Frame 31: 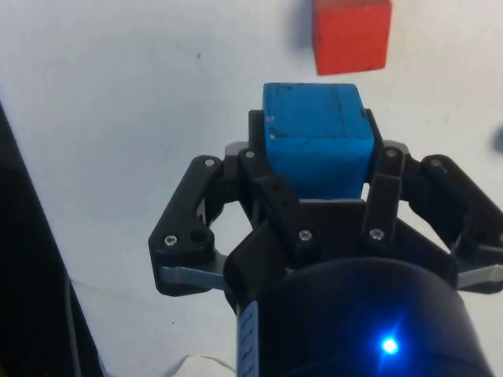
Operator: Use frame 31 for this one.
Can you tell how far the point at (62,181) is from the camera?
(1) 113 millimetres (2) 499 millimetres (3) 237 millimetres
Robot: 2
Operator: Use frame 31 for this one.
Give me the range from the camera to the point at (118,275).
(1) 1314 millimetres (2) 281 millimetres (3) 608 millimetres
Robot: 3
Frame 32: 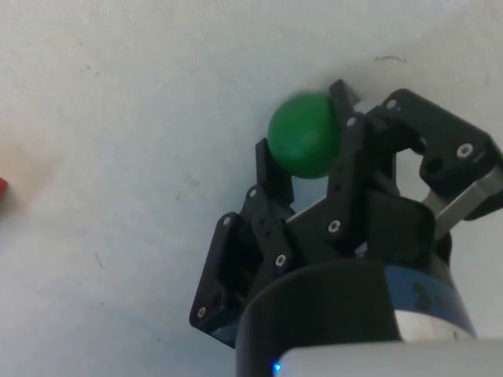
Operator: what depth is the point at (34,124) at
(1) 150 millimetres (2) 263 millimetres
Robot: 2
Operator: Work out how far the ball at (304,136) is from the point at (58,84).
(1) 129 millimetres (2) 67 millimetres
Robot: 1
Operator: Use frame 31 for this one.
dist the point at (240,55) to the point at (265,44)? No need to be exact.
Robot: 23 millimetres
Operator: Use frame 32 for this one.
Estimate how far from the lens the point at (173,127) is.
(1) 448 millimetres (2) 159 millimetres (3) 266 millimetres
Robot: 3
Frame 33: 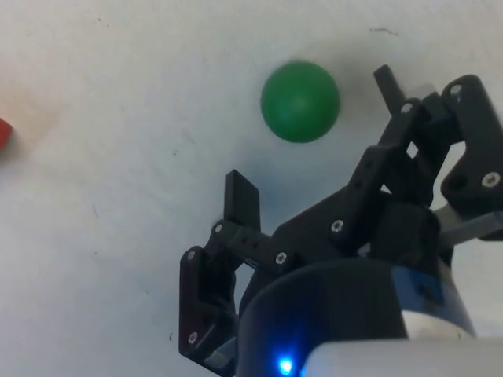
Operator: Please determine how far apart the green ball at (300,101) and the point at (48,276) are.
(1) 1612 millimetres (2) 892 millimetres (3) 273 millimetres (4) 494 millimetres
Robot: 3
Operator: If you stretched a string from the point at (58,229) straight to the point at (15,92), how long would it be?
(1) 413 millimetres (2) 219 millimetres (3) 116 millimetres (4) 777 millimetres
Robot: 3
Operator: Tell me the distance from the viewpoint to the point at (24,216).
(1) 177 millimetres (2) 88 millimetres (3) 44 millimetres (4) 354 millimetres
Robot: 4
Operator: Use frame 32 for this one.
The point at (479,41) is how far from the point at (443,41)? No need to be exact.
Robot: 18 millimetres
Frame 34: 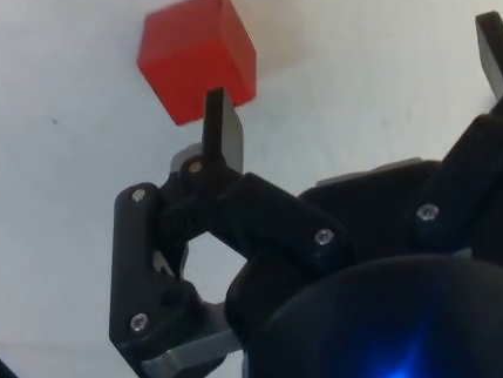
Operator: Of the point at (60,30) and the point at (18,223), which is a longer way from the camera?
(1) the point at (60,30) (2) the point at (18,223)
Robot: 2
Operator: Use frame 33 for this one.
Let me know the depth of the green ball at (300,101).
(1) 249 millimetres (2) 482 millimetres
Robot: 1
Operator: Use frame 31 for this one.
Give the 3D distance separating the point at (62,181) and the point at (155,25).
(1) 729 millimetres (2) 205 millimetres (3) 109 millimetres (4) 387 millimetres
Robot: 2
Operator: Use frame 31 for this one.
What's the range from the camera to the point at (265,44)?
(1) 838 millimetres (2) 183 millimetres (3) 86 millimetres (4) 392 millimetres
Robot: 4
